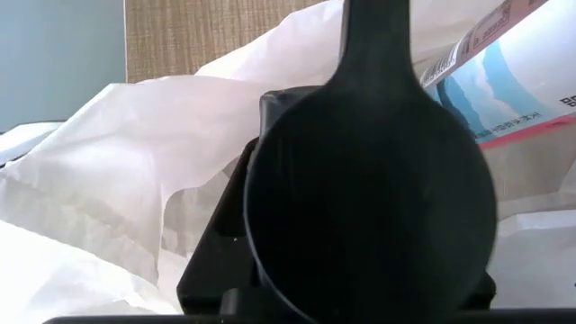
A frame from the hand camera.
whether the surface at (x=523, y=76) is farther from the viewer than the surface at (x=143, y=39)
no
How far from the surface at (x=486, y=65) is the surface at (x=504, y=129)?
~0.029 m
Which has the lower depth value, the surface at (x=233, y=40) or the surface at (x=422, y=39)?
the surface at (x=422, y=39)
